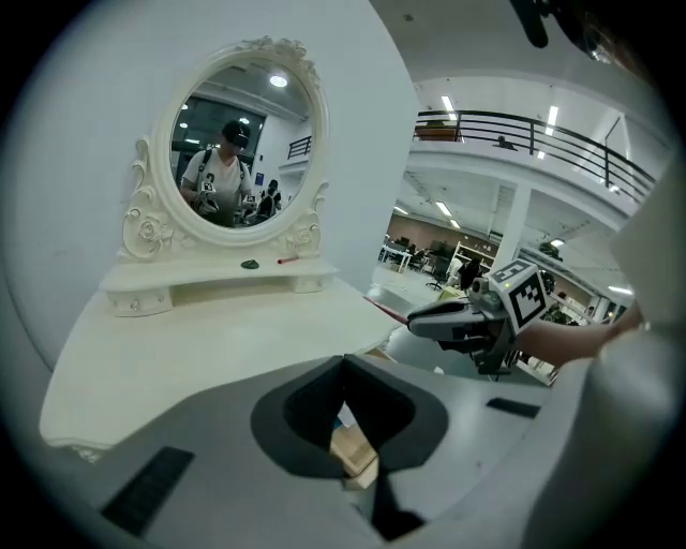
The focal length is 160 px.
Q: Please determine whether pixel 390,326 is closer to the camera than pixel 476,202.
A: Yep
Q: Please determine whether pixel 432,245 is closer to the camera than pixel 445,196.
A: Nope
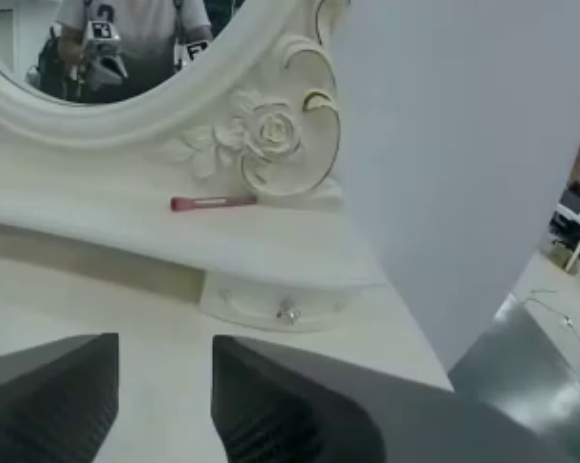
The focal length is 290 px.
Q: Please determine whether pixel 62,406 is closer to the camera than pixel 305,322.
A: Yep
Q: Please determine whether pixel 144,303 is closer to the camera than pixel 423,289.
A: Yep
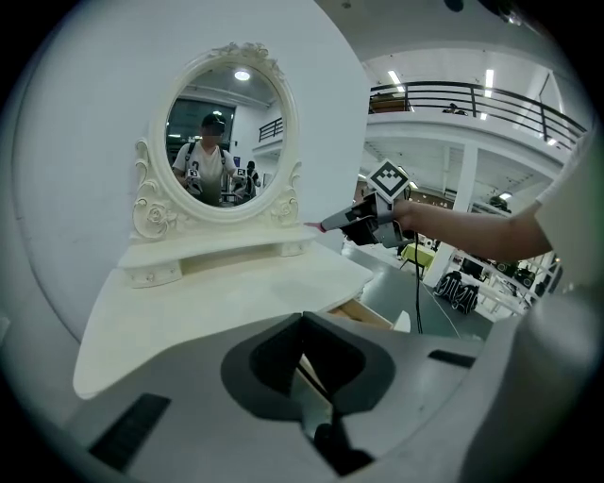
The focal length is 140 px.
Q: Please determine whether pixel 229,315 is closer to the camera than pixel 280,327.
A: Nope
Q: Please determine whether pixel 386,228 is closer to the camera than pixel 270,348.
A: Nope
